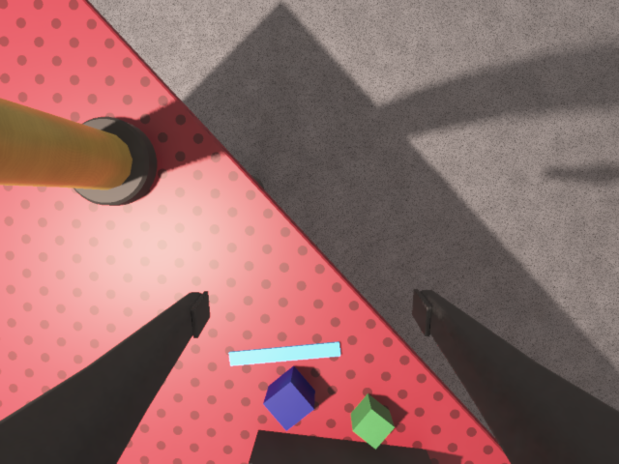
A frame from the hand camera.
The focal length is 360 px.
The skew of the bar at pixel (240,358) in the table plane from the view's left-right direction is 6 deg.
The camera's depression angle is 85 deg.
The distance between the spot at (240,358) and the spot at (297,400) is 78 millimetres.
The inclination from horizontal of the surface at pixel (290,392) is 1 deg.
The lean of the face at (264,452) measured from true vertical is 0 deg.
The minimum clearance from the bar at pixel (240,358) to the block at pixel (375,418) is 52 millimetres.
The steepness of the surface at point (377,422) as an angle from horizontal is 1 deg.
